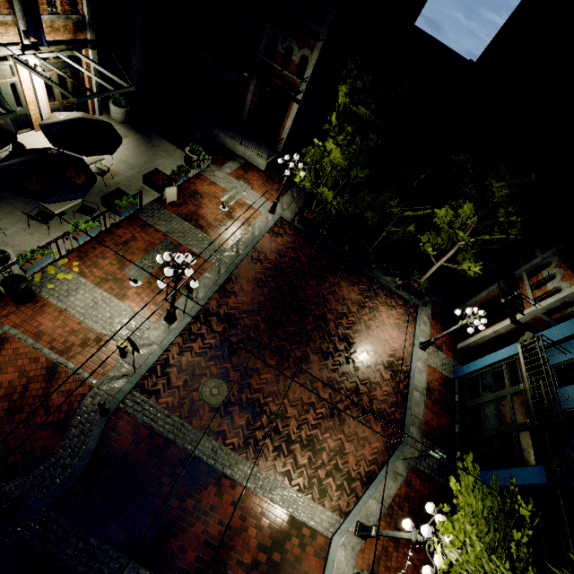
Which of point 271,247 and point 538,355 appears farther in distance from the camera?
point 271,247

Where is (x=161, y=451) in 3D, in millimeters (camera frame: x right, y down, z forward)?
(-3675, 4834, 8430)

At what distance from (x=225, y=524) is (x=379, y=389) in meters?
7.66

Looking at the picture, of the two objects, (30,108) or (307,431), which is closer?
(307,431)

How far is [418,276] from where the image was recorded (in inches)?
667

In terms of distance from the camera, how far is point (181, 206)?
14.2 m

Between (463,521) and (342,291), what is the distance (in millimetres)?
11007

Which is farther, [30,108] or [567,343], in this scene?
[30,108]

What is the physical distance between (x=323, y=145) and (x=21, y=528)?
50.7ft

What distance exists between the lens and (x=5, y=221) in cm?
1044

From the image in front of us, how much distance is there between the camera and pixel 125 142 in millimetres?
15266

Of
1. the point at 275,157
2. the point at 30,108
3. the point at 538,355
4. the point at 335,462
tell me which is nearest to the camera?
the point at 335,462

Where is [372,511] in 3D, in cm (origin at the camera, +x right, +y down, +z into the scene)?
(284, 746, 953)

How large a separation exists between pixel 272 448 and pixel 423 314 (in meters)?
11.5

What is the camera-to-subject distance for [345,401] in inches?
458

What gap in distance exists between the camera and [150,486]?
7.89m

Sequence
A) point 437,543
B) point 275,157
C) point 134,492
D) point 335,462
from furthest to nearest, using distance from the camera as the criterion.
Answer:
point 275,157 > point 335,462 > point 134,492 > point 437,543

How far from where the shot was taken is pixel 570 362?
33.9 ft

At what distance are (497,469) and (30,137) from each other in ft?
77.0

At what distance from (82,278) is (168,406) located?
18.3ft

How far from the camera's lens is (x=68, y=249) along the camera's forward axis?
34.4 ft

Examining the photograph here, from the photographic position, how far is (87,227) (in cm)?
1032

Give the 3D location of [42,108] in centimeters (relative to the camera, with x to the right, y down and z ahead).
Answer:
(-1100, -801, 1291)
